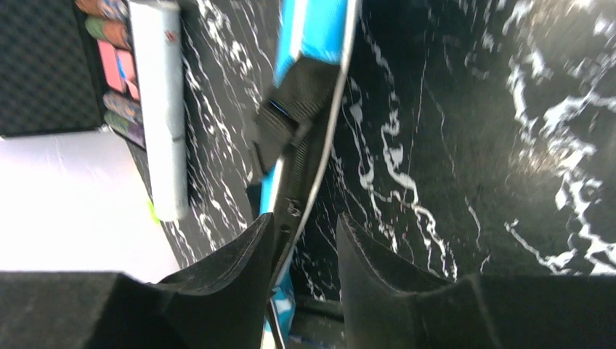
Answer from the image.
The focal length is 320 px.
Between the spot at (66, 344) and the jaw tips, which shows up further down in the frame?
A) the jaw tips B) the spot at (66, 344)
B) the spot at (66, 344)
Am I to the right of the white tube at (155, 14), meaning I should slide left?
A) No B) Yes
B) Yes
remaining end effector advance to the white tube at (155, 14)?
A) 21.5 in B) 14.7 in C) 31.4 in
B) 14.7 in
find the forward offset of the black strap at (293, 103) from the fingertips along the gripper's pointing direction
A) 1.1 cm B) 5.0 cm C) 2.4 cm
C) 2.4 cm
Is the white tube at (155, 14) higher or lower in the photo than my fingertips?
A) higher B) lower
A) higher
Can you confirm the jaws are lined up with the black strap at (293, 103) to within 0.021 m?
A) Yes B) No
B) No
